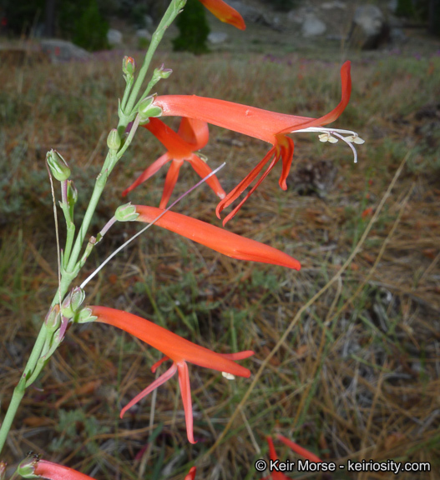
Input: What depth would a depth sensor at the camera report for the protruding stamen at pixel <337, 133>? (Unit: inches) No need to be exact. Write numbers in words.
Output: four inches
Input: What's the camera's distance to the green stem at pixel <90, 212>? (Unit: inches) No need to be exact. Write numbers in words.
Output: four inches
Input: What's the spatial distance between the flower tube at pixel <260, 130> and the unopened bud at pixel <73, 302>? (Unit: inches) No need to be exact. Write numbers in words.
Output: two inches
